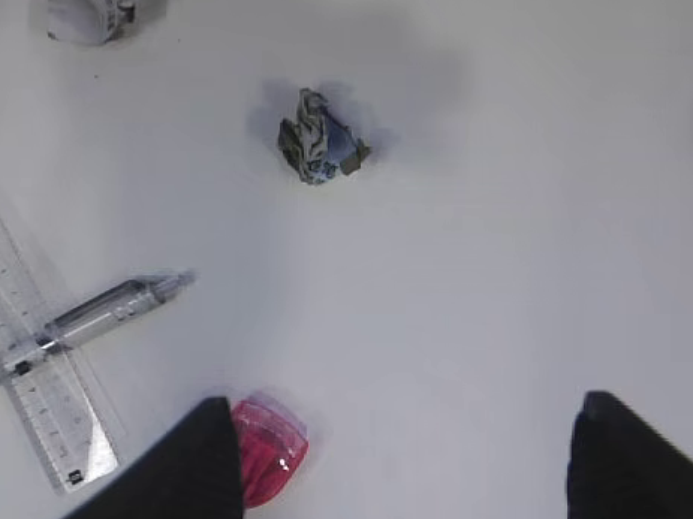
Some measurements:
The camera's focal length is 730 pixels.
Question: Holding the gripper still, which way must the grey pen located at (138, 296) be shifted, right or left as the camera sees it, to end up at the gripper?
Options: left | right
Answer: right

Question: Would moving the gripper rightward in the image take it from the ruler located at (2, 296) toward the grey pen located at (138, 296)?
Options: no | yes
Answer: yes

